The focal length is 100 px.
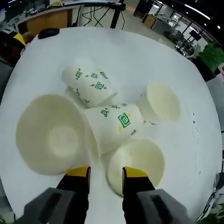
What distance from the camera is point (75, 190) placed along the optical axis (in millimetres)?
57

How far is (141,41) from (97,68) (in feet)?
1.24

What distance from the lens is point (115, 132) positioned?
11.5 cm

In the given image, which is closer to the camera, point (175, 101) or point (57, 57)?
point (175, 101)

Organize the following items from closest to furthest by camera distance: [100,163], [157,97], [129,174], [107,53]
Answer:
1. [129,174]
2. [157,97]
3. [100,163]
4. [107,53]

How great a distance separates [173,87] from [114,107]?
281mm

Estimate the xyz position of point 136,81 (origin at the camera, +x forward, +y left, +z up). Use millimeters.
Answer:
(243, -65, 82)

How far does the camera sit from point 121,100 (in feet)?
0.69

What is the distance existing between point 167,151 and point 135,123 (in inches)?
5.60

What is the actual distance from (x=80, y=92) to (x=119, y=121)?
0.246ft

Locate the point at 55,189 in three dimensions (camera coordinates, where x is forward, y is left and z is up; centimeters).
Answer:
(4.8, 4.3, -5.9)

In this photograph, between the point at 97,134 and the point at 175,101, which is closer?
the point at 97,134

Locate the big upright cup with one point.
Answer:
(51,140)

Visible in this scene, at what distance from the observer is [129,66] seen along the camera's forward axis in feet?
0.85

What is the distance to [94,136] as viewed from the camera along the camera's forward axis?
103 millimetres

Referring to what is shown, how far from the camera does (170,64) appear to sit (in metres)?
0.35

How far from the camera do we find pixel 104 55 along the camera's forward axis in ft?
0.83

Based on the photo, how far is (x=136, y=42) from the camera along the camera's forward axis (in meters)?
0.34
